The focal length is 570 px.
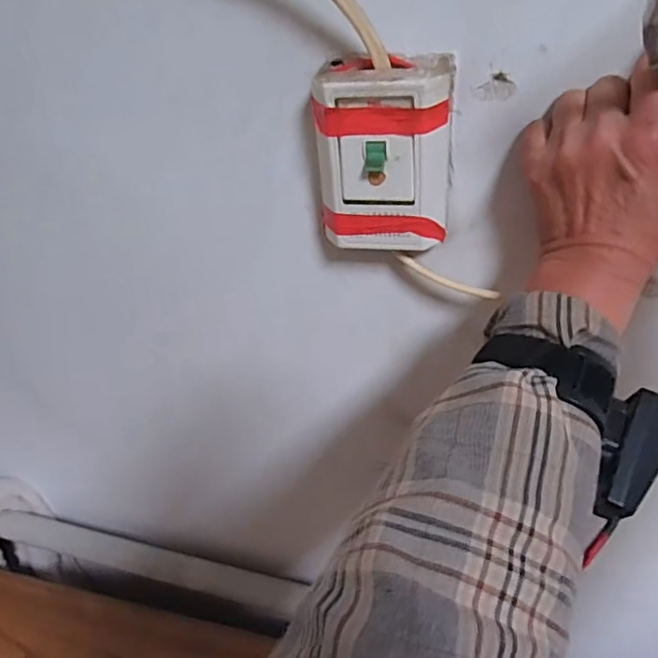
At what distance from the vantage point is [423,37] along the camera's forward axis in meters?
0.36

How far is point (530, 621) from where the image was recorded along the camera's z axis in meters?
0.23

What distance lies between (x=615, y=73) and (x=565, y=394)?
19.6cm

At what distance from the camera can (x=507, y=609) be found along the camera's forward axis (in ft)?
0.74

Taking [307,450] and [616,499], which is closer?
[616,499]

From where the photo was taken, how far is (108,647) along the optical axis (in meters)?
0.57

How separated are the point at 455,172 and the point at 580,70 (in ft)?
0.31

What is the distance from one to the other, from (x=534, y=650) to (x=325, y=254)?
305 millimetres

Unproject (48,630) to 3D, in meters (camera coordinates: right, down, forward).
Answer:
(-0.295, 0.317, 0.597)

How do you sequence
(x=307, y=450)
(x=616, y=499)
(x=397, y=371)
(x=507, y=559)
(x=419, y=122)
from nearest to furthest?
(x=507, y=559), (x=616, y=499), (x=419, y=122), (x=397, y=371), (x=307, y=450)

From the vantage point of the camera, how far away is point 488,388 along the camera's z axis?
28.4 cm

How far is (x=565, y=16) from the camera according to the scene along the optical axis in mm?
331

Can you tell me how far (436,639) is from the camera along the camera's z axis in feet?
0.68

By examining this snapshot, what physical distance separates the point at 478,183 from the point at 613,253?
107mm

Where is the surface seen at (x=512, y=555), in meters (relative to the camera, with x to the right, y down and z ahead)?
(0.076, 0.094, 0.237)

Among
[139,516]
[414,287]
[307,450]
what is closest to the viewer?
[414,287]

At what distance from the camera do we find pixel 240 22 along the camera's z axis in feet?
1.24

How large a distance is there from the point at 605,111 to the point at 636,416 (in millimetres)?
169

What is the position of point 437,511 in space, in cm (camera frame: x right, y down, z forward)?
(4.7, 7.9, 24.5)

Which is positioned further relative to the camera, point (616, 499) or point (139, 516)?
point (139, 516)

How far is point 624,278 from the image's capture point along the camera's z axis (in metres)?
0.33

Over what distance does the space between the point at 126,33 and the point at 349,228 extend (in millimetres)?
208

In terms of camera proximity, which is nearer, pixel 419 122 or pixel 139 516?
pixel 419 122
